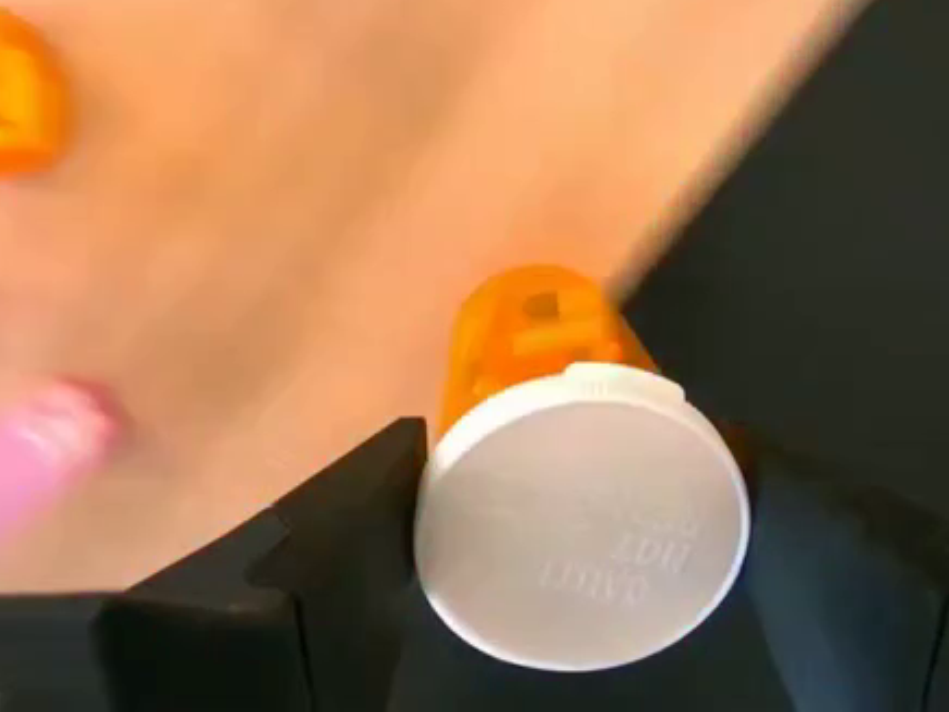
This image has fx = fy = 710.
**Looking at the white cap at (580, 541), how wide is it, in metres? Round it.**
0.04m

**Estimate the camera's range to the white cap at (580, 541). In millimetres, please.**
88mm

